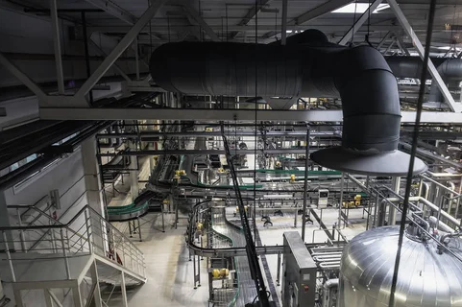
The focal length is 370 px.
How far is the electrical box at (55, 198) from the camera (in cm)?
689.8
